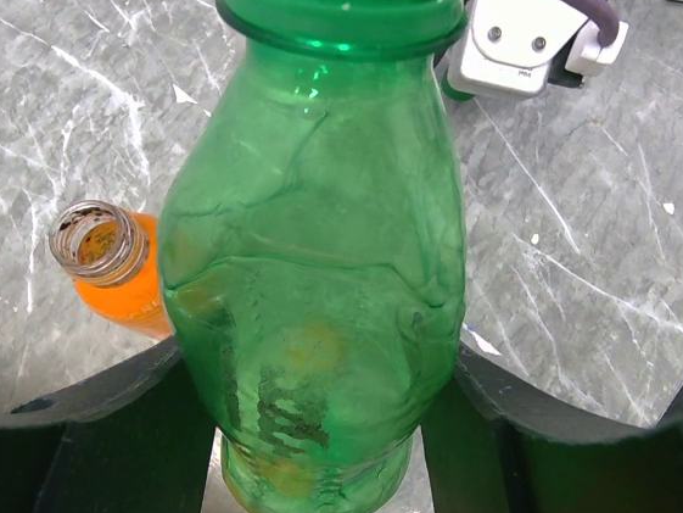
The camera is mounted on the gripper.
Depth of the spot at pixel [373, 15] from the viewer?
65 mm from the camera.
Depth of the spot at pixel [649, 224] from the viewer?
349 mm from the camera.
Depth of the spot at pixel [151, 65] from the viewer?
395 mm from the camera.
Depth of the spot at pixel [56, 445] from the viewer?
60 mm from the camera.
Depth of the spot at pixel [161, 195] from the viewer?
357 mm from the camera.
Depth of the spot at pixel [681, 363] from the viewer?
317 mm from the camera.
